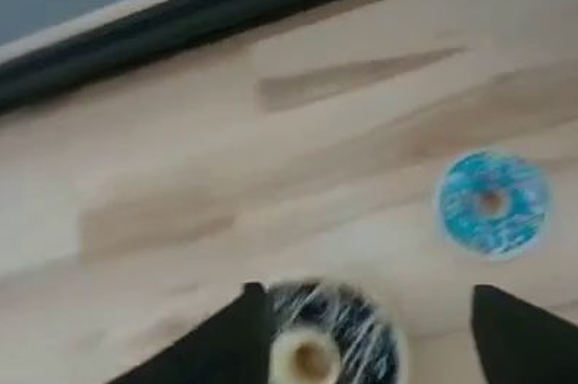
[request] Does the robot need to move its hand up or down, as its camera sees things, to point at the chocolate-brown donut at <320, 362>?
[reply] Down.
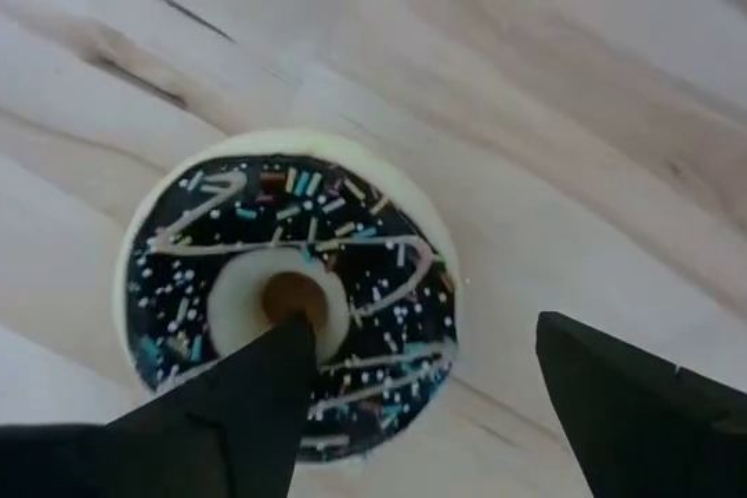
[request] Does the robot need to move its hand up or down, as its camera sees things, to point at the chocolate donut at <292, 282>?
[reply] Up.
